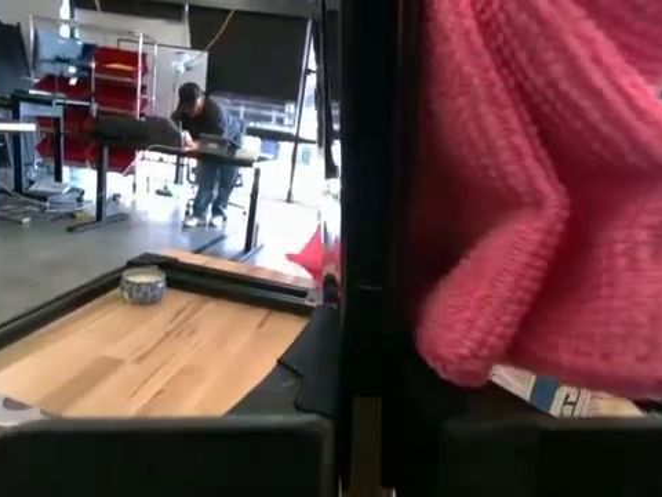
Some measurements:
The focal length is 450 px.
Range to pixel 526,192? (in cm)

~7.1 cm

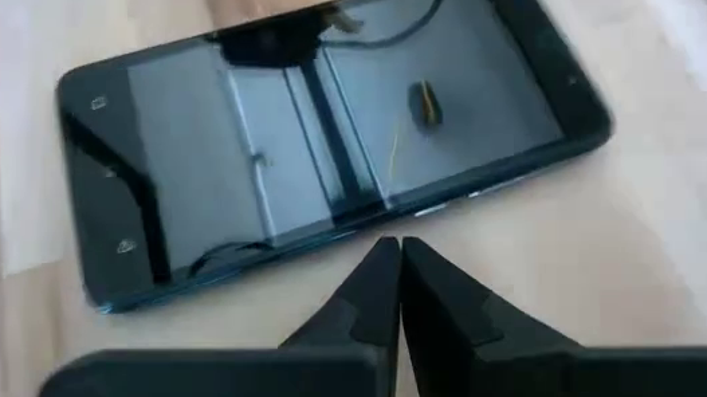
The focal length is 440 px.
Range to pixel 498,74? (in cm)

~13.6 cm

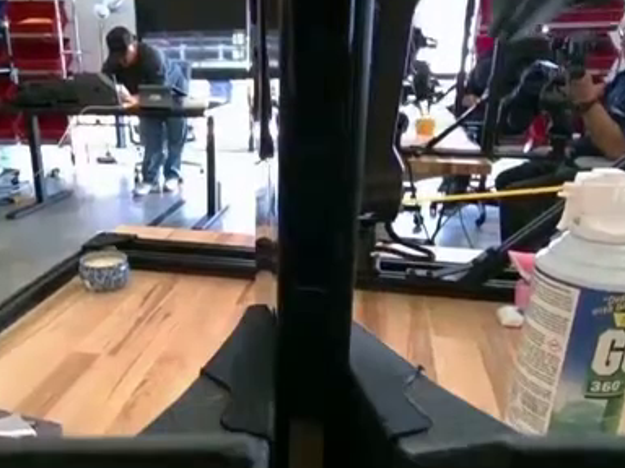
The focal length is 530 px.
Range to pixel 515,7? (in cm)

~23.8 cm

